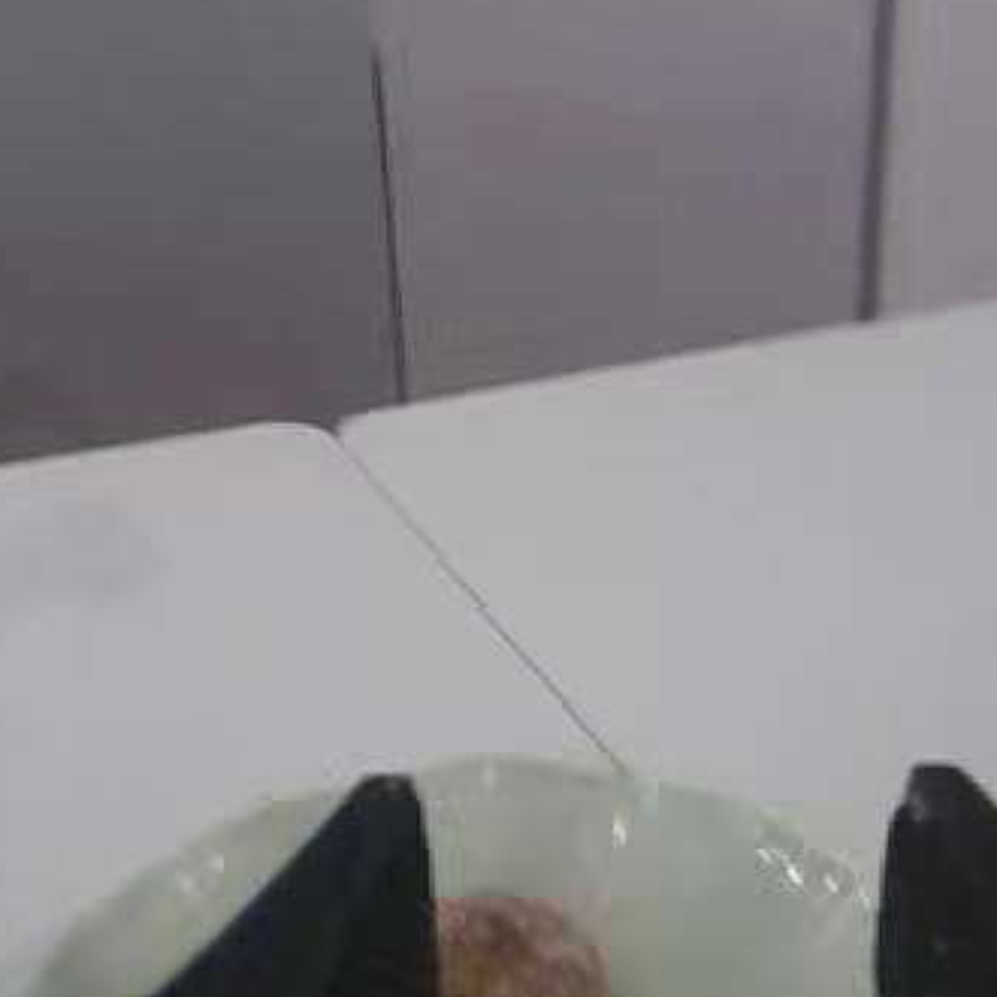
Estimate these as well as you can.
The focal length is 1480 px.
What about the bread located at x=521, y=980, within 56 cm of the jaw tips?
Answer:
Yes.
